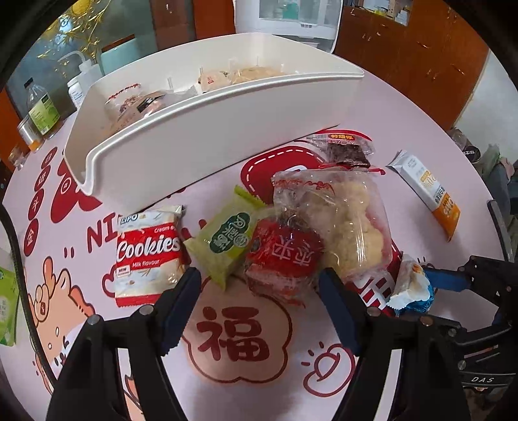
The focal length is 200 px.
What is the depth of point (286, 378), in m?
0.11
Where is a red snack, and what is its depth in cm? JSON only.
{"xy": [282, 256], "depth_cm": 11.0}
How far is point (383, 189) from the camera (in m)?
0.19
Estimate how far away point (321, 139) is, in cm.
21.2
